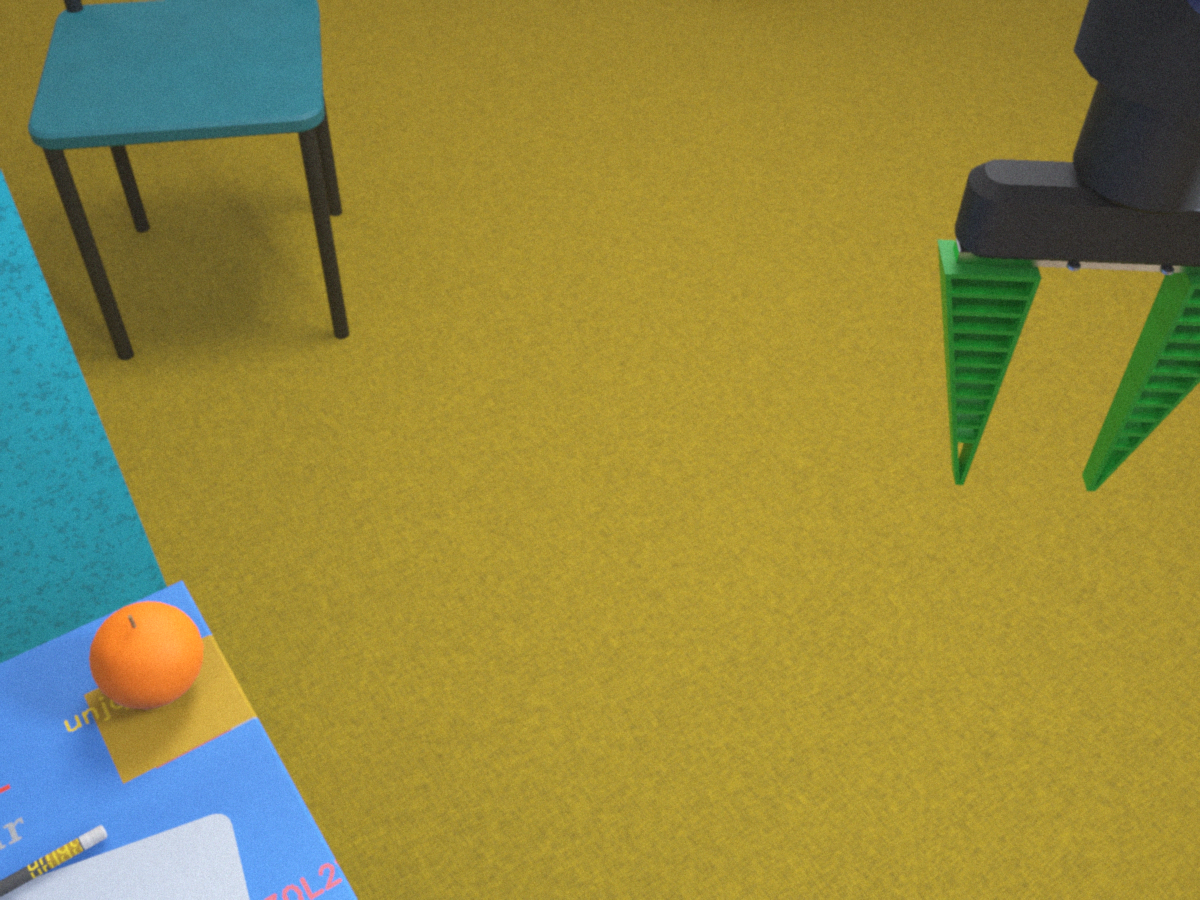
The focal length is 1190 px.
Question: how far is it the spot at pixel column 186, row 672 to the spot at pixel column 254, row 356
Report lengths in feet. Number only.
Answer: 5.0

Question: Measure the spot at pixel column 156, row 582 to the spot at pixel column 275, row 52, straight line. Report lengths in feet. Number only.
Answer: 3.8

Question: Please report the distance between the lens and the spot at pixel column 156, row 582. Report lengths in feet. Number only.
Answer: 3.7

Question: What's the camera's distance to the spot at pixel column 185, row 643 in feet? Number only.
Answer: 2.2

